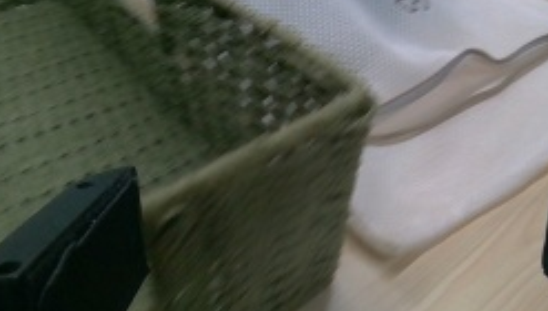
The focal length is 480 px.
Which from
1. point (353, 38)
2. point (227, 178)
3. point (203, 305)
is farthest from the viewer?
point (353, 38)

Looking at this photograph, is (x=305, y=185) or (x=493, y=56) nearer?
(x=305, y=185)

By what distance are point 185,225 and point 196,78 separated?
5.47 inches

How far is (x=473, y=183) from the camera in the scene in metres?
0.30

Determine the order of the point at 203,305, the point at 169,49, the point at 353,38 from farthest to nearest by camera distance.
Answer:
the point at 353,38 → the point at 169,49 → the point at 203,305

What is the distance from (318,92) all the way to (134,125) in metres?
0.18

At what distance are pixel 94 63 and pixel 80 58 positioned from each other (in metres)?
0.01

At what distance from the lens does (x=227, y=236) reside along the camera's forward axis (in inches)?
6.01

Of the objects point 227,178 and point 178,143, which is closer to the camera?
point 227,178

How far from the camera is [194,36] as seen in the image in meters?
0.24

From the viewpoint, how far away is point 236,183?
13.7cm

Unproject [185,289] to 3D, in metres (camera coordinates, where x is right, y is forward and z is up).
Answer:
(-0.028, 0.155, -0.043)

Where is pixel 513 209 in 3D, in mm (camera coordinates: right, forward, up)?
(146, 286, -33)

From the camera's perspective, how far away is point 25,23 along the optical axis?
1.307 feet

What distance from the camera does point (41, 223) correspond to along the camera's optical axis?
0.248 ft

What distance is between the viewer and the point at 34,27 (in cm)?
39.4

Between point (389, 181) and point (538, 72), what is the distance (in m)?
0.20

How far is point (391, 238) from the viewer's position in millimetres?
264

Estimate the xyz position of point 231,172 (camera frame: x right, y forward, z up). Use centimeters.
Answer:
(-1.1, 13.4, -0.5)

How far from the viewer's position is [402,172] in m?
0.30

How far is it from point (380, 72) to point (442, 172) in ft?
0.27

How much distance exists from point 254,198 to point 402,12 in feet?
0.95
